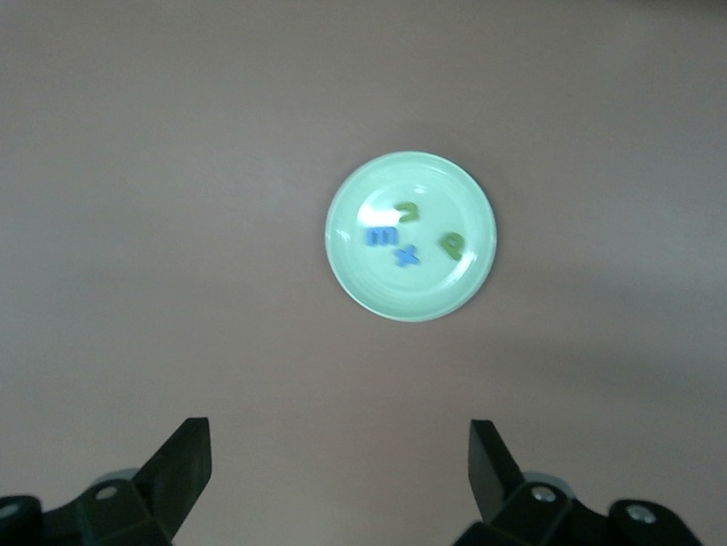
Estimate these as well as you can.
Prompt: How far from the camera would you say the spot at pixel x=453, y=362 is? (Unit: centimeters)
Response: Around 55.5cm.

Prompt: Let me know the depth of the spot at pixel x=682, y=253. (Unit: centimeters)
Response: It's about 50.0cm away.

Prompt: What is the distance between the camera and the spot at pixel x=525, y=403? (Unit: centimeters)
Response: Maybe 54.5cm.

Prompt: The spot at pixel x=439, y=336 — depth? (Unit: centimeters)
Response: Depth: 55.5cm.

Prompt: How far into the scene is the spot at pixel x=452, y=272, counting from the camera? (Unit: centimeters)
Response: The camera is 53.8cm from the spot at pixel x=452, y=272.

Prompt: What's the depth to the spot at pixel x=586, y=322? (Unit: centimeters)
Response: Around 52.4cm.

